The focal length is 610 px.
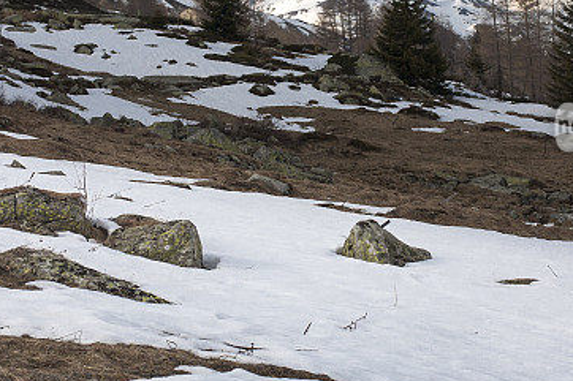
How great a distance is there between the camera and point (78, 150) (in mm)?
14418

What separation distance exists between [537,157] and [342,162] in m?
7.99

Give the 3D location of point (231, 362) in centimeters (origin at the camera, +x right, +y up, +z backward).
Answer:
(-40, -122, -454)

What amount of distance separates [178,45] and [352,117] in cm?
1709

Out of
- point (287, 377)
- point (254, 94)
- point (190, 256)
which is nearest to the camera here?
point (287, 377)

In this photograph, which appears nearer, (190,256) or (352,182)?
(190,256)

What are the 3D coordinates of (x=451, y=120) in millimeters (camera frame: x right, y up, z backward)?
(8367, 3619, -31207)

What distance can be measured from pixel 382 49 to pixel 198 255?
133 ft

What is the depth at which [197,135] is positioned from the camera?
1996 centimetres

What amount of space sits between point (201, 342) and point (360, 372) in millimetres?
1248

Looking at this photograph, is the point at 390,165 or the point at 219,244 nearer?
the point at 219,244

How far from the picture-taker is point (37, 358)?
3954mm

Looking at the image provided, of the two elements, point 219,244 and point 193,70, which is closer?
point 219,244

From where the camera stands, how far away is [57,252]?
6771 millimetres

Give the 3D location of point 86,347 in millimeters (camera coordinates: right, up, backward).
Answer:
(-1396, -1071, -4370)

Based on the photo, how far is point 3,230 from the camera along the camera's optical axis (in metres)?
7.24

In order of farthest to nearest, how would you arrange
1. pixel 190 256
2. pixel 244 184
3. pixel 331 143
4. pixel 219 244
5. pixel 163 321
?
pixel 331 143, pixel 244 184, pixel 219 244, pixel 190 256, pixel 163 321

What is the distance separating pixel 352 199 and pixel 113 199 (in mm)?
5808

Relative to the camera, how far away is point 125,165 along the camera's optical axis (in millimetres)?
13758

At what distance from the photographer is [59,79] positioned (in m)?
28.4

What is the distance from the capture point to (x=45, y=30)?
133 ft

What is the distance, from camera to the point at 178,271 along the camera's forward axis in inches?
280

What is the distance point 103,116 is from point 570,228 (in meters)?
16.5
